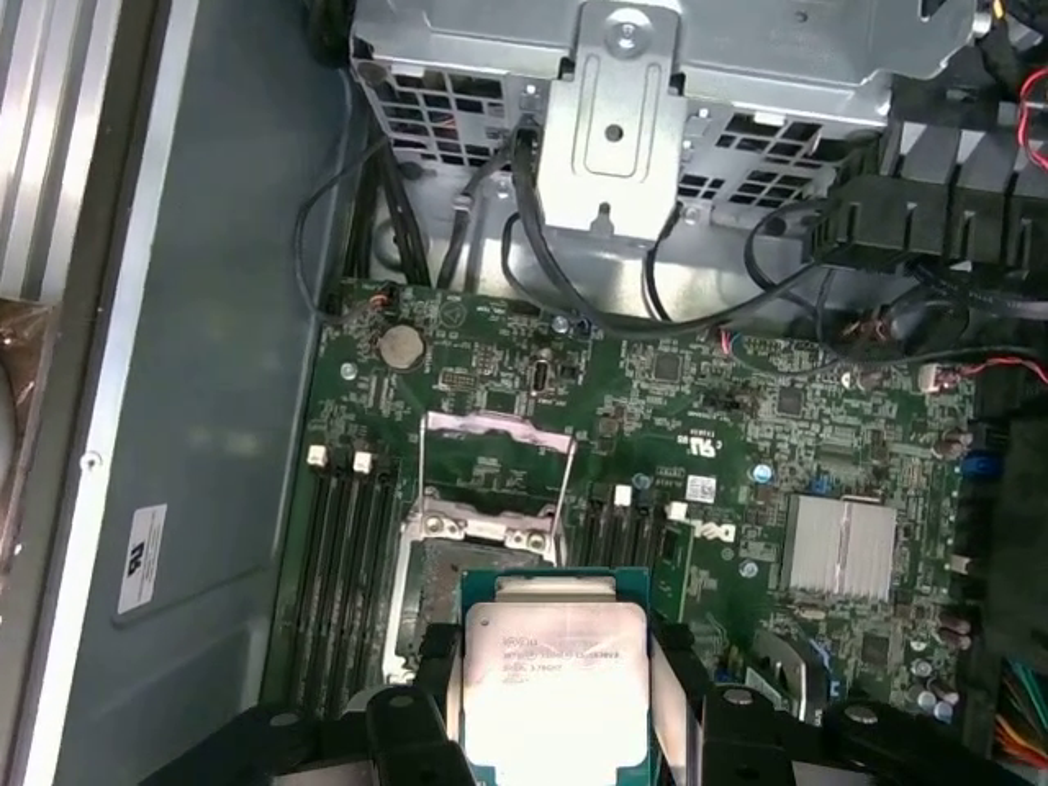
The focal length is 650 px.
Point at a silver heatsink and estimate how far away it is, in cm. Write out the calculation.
Location: (839, 539)
Edges: (787, 542), (893, 554)
Span in pixels = √((893 - 787)² + (554 - 542)²) = 107 px
Real span ≈ 4.6 cm
Depth = focal length · real span / span in pixels = 650 · 4.6 / 107 = 27.9 cm
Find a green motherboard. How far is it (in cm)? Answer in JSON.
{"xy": [711, 459], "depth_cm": 29.7}
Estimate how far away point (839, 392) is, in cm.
29.9
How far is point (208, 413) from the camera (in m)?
0.213
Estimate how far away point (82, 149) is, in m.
0.335
